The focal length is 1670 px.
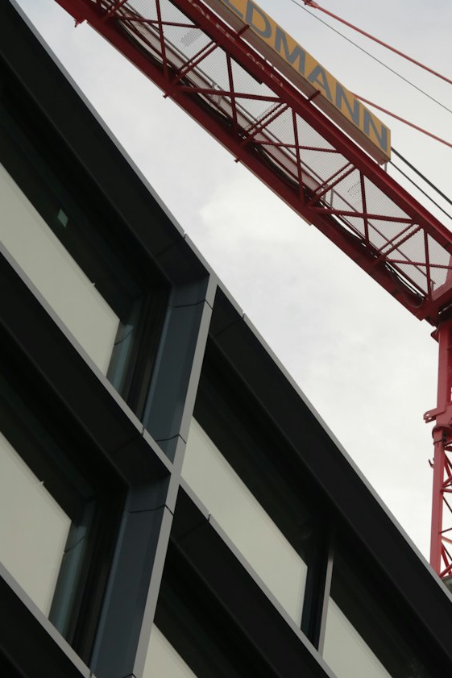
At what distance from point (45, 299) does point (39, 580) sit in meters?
2.79

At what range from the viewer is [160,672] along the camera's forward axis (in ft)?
53.1

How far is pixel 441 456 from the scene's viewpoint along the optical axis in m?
41.1

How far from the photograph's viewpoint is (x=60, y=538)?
620 inches

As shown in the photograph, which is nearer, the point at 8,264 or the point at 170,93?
the point at 8,264

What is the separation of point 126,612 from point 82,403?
2062mm

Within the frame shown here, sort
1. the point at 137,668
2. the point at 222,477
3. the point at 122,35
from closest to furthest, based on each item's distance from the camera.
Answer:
the point at 137,668 < the point at 222,477 < the point at 122,35

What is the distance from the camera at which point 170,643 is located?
16552 millimetres

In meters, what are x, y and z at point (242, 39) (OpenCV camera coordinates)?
(0.37, -6.92, 38.36)

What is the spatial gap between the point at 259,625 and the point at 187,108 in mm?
24195

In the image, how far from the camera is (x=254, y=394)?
1889cm

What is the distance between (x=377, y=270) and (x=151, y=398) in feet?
83.9

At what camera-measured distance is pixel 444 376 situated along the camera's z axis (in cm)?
4309

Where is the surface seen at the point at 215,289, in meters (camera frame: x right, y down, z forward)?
(-0.11, -0.54, 18.20)

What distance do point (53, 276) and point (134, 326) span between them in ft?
4.81

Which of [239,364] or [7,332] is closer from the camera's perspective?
[7,332]

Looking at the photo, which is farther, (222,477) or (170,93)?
(170,93)

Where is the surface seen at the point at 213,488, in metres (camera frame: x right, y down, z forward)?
(-0.13, 1.61, 18.00)

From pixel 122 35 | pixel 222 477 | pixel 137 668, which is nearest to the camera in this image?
pixel 137 668

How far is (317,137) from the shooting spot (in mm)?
40073

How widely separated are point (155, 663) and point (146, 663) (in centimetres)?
17

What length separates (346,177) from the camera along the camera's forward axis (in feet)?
134

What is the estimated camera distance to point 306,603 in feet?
61.7
